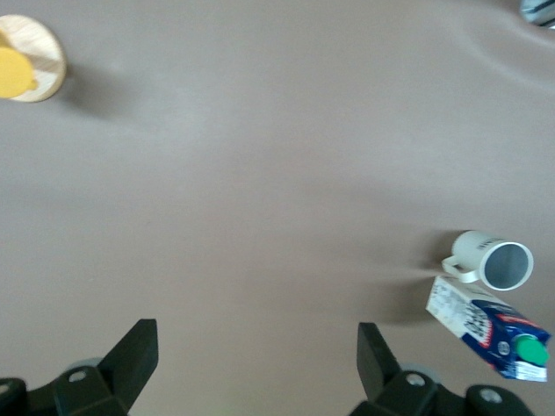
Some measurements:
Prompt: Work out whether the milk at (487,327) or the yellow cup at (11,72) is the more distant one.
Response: The milk

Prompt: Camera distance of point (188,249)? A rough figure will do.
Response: 62 centimeters

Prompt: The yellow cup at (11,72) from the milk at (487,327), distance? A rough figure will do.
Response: 74 centimeters

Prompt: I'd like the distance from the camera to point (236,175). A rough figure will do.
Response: 60 centimeters

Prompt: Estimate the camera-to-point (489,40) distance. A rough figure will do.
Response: 57 centimeters

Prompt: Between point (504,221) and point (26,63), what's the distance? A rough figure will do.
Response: 80 centimeters

